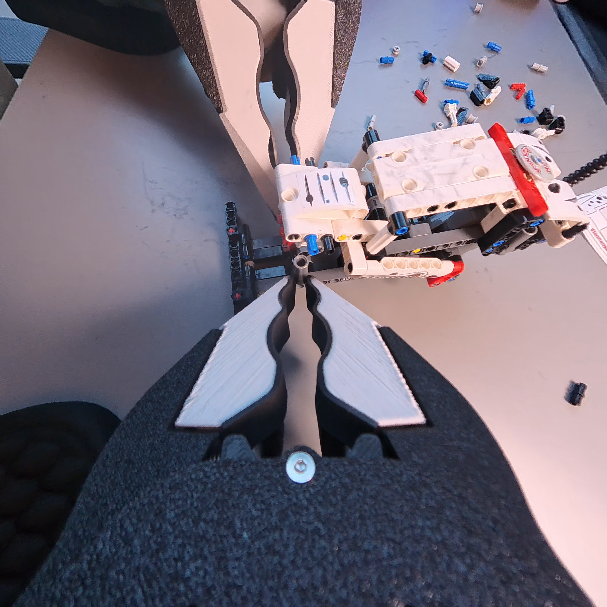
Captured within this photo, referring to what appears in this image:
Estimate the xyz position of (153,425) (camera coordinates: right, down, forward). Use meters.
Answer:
(-0.037, 0.030, 0.063)

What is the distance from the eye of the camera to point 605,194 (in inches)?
9.06

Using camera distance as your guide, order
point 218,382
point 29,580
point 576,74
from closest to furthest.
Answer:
point 218,382 < point 29,580 < point 576,74

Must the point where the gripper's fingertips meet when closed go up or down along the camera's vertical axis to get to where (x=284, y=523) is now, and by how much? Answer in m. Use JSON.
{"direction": "down", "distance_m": 0.053}

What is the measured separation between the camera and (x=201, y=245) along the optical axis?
7.30 inches

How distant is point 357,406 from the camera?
6.8 cm

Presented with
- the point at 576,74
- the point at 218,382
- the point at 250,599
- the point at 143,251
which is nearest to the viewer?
the point at 250,599

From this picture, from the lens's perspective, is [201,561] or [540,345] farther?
[540,345]

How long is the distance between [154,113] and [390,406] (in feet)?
0.952

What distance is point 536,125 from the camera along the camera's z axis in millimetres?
257

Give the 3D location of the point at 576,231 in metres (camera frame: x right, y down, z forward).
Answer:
(0.132, -0.035, 0.124)

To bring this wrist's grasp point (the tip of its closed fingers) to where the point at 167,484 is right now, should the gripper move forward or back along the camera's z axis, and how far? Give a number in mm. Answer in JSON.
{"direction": "back", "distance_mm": 104}

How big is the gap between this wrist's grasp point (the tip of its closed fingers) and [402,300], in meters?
0.079

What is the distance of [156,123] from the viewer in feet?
0.718

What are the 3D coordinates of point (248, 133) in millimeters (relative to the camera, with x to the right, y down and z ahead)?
(-30, -92, 138)

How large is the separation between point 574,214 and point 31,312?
0.305 meters

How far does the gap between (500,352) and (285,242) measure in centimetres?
16.5

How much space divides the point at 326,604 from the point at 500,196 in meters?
0.148

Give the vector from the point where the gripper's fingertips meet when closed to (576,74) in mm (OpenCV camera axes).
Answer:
(312, -248, 139)

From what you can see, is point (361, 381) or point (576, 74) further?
point (576, 74)

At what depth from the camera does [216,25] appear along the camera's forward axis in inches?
4.59

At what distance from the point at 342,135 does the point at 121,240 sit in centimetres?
20.4

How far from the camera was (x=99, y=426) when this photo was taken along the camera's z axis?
0.132 m

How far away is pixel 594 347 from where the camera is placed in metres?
0.183

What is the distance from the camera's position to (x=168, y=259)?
0.590ft

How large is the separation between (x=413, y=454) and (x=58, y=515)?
15.9cm

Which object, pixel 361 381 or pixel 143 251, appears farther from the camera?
pixel 143 251
